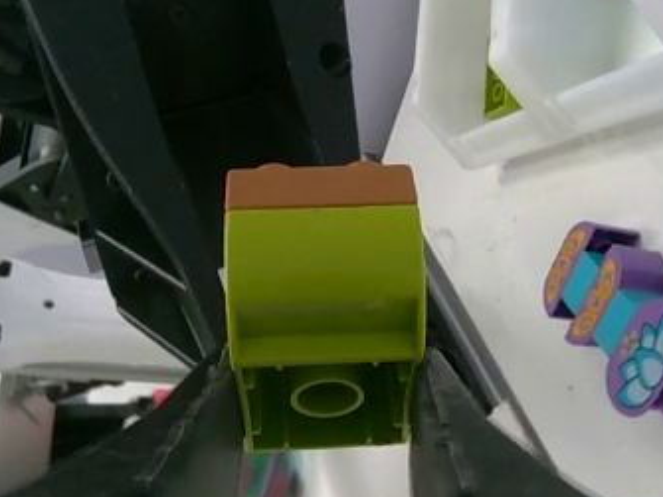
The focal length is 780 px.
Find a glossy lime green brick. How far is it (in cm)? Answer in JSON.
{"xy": [327, 282], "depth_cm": 12.8}
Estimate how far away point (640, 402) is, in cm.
37.9
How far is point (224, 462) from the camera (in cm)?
11.7
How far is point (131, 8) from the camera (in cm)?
19.0
